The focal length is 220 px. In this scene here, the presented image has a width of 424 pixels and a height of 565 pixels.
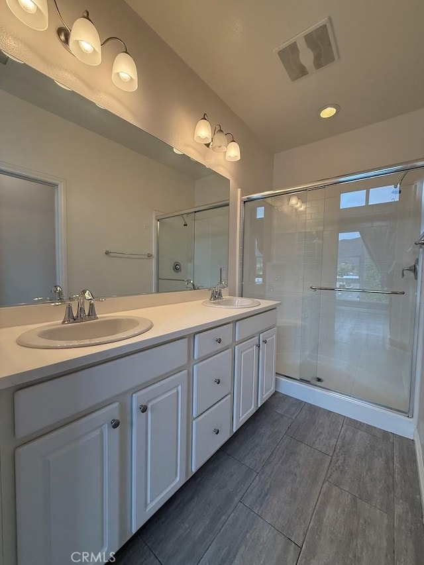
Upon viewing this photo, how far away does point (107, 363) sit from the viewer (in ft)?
2.24

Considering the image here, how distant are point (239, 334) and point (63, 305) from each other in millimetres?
907

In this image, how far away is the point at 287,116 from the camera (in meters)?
1.95

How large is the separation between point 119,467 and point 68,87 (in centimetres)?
155

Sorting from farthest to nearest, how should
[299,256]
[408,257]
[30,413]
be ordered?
[299,256]
[408,257]
[30,413]

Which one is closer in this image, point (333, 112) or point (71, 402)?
point (71, 402)

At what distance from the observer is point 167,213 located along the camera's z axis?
59.0 inches

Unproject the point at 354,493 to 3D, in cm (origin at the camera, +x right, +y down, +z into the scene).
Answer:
(70, 104, 109)

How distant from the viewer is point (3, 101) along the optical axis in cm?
87

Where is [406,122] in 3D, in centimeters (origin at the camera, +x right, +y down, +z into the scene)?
(163, -134, 186)

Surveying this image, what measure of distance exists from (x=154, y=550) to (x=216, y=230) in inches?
72.0

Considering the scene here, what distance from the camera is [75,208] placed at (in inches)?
42.4

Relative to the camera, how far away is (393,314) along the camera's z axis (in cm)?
203

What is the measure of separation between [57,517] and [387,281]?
255 centimetres

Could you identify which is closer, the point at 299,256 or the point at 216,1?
the point at 216,1

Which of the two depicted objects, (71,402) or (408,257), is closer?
(71,402)

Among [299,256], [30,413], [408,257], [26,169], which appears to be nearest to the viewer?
[30,413]

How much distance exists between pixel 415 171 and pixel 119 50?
2.20m

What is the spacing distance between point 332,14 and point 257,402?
2293 mm

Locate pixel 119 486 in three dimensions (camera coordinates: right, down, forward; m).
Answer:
(-0.31, 0.68, 0.74)

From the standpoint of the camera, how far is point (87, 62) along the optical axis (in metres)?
1.00

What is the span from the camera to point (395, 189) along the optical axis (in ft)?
6.55

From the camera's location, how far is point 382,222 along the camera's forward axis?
6.85 ft
